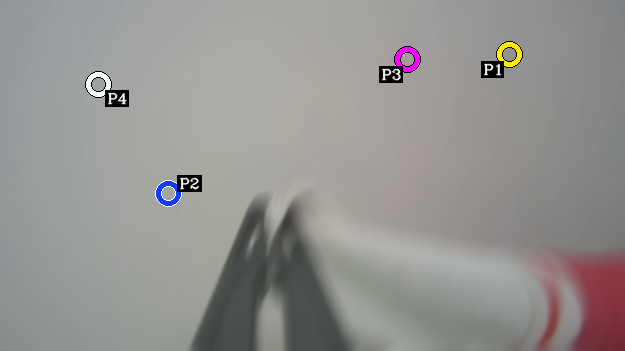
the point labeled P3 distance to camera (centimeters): 40
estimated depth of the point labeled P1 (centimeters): 42
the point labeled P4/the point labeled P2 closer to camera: point labeled P4
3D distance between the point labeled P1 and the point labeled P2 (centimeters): 48
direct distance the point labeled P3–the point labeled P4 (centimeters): 37
